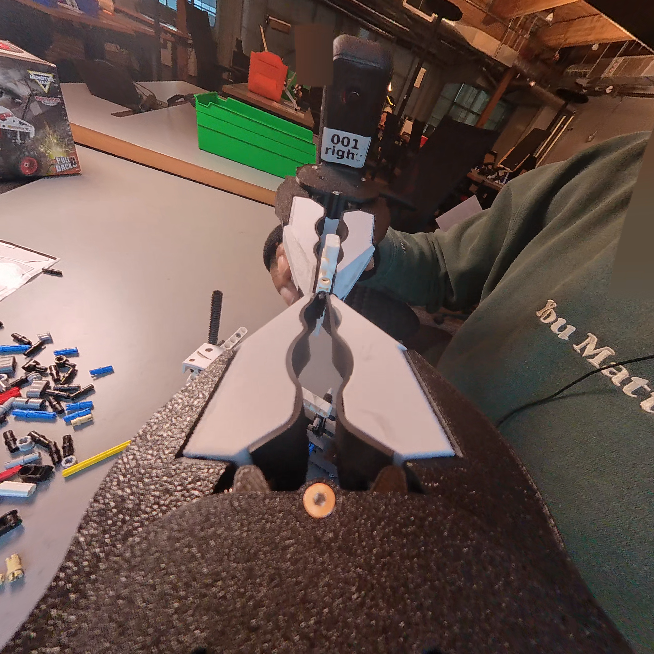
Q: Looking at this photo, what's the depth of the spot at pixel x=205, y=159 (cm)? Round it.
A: Approx. 63 centimeters
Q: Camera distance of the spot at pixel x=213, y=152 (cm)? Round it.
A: Approx. 67 centimeters
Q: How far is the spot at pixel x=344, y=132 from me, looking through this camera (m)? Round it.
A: Approx. 0.22 meters
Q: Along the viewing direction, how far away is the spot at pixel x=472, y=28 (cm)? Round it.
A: Approx. 462 centimeters
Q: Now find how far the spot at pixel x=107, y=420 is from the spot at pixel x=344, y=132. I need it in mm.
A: Approx. 297 millimeters
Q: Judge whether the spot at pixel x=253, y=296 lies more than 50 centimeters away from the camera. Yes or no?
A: No
